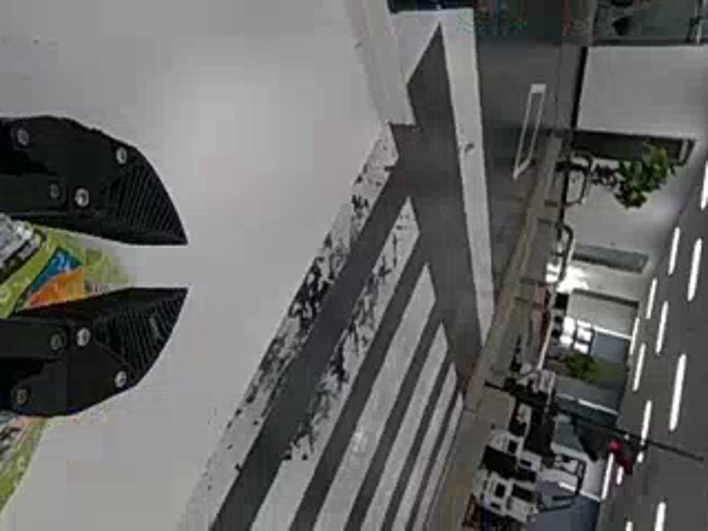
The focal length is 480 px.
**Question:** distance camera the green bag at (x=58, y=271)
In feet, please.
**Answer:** 0.9 feet.

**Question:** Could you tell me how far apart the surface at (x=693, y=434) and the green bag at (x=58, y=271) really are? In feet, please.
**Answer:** 26.3 feet.

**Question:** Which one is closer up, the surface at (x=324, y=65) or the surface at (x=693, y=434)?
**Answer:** The surface at (x=324, y=65).

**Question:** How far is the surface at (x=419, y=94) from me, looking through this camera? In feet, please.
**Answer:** 9.0 feet.

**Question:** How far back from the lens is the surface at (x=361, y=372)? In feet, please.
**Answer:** 9.4 feet.

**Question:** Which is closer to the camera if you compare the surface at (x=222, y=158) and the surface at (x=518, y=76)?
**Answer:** The surface at (x=222, y=158).

